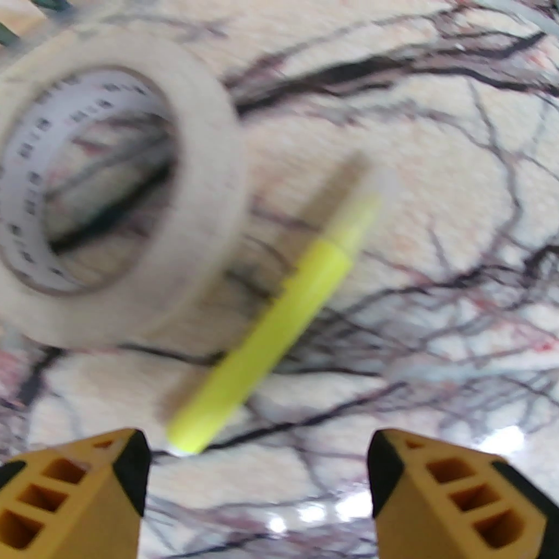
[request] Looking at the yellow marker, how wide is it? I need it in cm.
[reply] 1.5
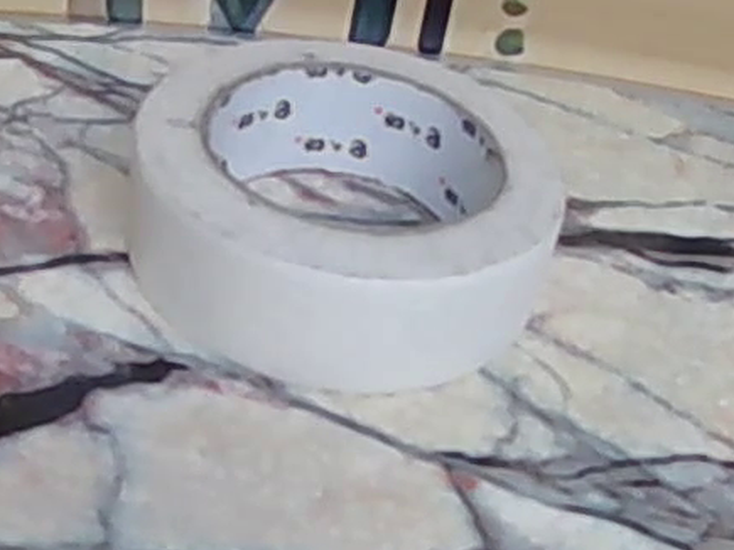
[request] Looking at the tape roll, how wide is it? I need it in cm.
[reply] 10.5
